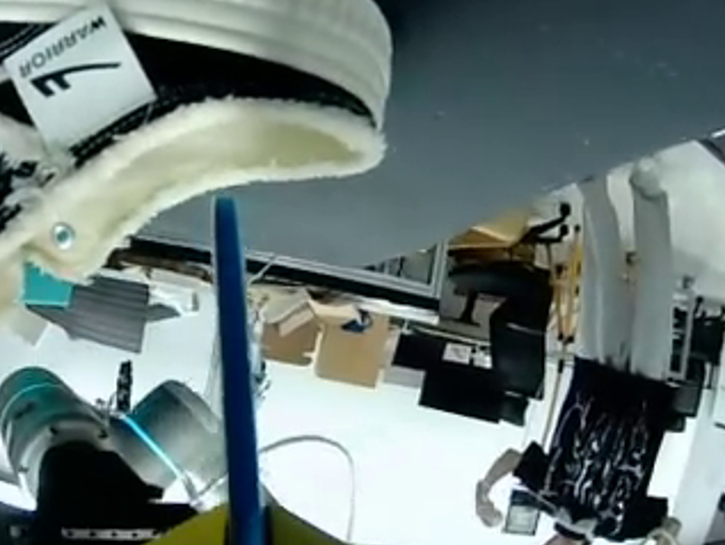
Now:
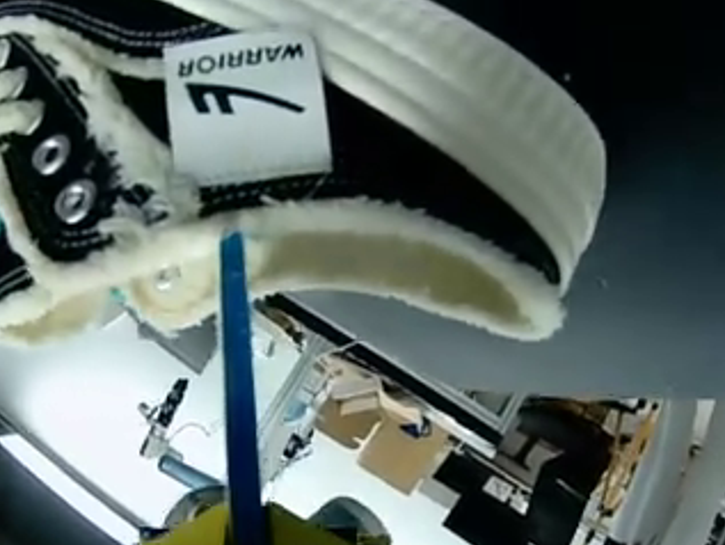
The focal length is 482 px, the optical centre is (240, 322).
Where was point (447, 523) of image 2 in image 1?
[421, 401]
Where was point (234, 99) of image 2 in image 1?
[68, 76]
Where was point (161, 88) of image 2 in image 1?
[12, 87]
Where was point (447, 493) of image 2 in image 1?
[411, 374]
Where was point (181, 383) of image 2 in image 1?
[126, 366]
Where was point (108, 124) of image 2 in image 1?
out of view
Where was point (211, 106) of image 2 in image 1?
[53, 88]
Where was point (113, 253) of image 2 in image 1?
[23, 216]
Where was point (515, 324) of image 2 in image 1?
[351, 160]
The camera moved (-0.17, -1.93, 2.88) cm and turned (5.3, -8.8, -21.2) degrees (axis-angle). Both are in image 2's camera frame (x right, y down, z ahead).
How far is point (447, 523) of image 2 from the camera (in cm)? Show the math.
Same point in image 1: (421, 401)
Lens distortion: too large to triangulate
Estimated depth ≈ 266.6 cm
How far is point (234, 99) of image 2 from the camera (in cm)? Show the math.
Same point in image 1: (68, 76)
Lens distortion: too large to triangulate
Estimated depth ≈ 9.6 cm
